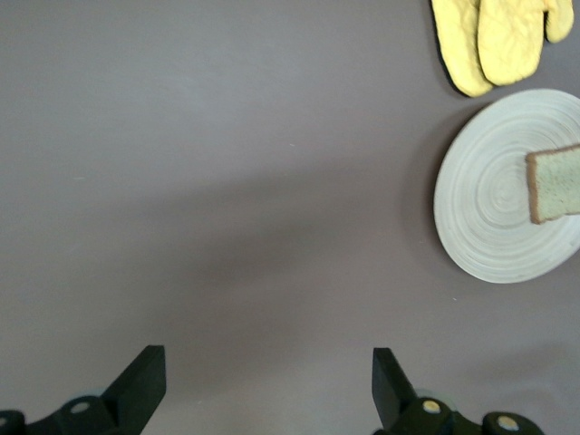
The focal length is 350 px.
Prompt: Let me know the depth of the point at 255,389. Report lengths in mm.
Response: 577 mm.

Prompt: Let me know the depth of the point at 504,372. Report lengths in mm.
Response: 664 mm.

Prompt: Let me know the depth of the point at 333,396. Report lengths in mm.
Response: 608 mm.

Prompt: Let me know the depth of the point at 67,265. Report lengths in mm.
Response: 476 mm.

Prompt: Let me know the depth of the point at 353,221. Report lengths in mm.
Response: 533 mm.

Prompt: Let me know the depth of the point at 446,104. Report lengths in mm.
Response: 513 mm.

